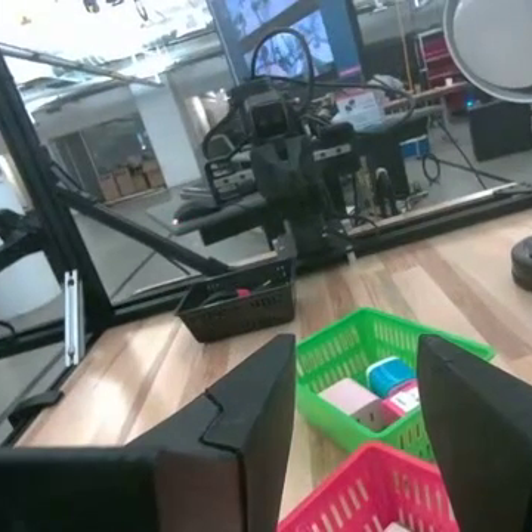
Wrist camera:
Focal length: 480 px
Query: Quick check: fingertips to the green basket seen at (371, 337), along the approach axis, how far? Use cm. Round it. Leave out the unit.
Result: 29
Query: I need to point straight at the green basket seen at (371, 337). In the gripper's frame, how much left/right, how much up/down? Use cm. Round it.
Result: right 4, down 16
